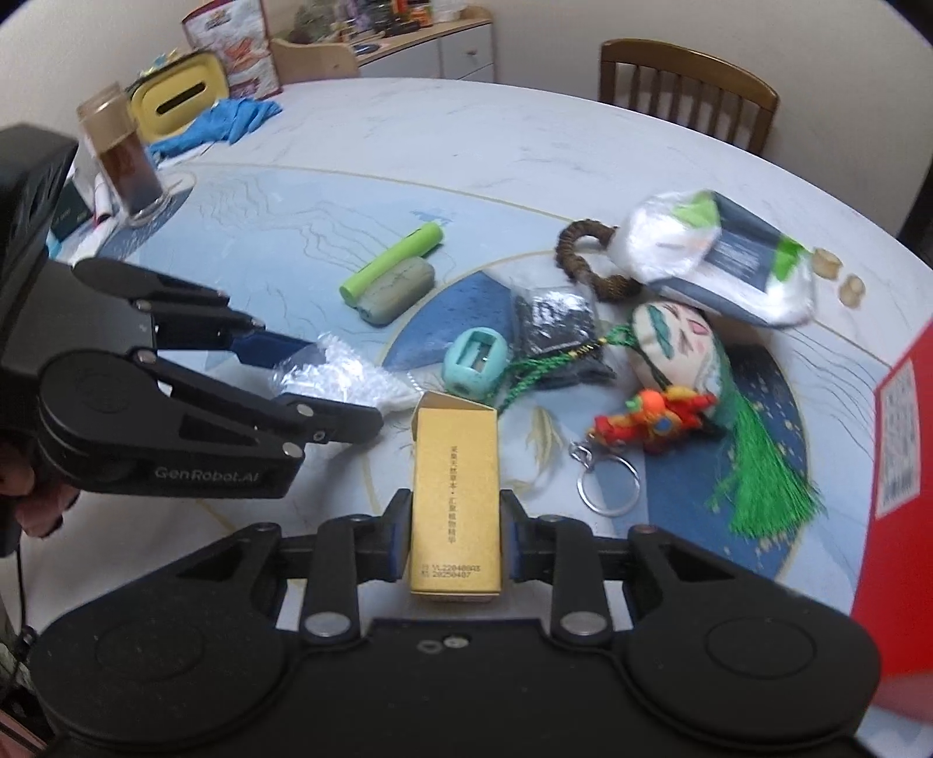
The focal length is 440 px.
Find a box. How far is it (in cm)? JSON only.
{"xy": [455, 509], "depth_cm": 13.1}
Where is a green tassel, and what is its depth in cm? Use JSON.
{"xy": [772, 501], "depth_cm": 17.2}
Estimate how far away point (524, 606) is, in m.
0.161
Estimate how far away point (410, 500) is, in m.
0.131
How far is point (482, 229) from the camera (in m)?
0.301
